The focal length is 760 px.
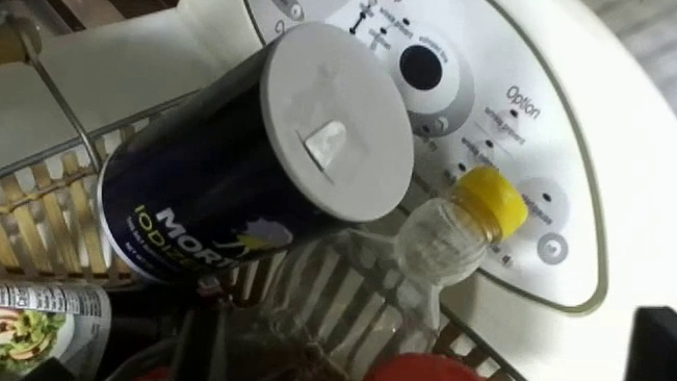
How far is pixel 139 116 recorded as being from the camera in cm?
54.1

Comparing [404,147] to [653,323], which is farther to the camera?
[404,147]

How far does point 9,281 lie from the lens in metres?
0.319

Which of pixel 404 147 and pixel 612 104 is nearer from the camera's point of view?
pixel 404 147

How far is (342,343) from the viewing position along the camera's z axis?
34.5 centimetres

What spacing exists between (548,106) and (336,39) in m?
0.172

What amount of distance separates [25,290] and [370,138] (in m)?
0.160

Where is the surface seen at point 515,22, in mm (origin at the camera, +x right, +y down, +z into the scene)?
(105, -100, 475)

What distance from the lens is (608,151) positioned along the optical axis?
1.429ft

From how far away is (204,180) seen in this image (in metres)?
0.318

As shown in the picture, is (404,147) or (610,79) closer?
(404,147)

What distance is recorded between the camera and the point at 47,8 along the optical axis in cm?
186.5

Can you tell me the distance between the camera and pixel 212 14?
0.616 m

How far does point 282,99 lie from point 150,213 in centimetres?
8.8

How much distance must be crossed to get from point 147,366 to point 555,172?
0.257m

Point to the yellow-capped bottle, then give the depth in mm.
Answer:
[422,261], 341 mm

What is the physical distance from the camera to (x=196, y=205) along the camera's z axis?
1.063ft

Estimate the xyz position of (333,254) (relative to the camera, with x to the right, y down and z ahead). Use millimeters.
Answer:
(-3, 30, 358)
